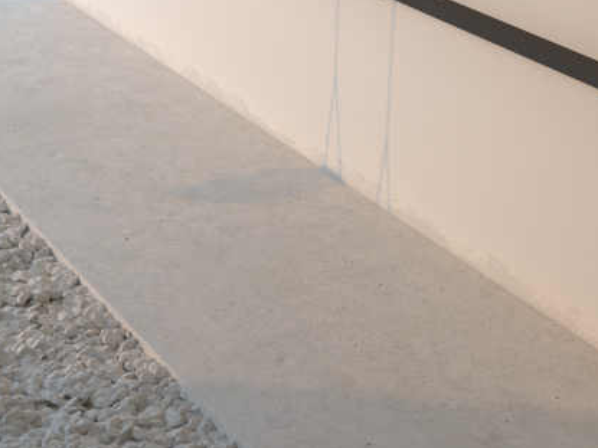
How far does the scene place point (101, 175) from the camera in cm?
455

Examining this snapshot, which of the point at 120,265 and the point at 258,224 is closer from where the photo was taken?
the point at 120,265

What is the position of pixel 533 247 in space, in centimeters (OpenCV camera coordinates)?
(68, 7, 365)

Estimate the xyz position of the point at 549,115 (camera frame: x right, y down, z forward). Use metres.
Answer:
(0.69, -0.30, 3.49)

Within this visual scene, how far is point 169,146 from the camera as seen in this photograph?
4823 mm

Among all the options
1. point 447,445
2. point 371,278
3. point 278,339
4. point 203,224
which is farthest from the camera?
point 203,224

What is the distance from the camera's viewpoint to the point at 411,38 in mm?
4006

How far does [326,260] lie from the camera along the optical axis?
13.0 ft

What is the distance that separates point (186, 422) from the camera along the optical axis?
320 cm

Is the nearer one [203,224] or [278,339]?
[278,339]

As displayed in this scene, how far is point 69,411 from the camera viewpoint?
3204 millimetres

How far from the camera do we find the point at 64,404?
3.25 m

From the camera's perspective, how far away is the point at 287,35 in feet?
15.4

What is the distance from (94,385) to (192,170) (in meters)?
1.45

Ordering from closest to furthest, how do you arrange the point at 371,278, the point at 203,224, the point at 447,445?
the point at 447,445, the point at 371,278, the point at 203,224

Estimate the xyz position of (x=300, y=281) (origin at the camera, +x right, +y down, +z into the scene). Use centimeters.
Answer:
(0, 17, 382)

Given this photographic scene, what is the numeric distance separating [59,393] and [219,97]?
226 cm

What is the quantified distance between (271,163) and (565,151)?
1486 millimetres

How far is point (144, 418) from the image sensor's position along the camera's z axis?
318 cm

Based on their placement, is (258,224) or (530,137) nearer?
(530,137)

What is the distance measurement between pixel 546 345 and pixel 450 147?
749 mm

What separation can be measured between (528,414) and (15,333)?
143 cm

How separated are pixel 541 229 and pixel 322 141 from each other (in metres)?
1.22
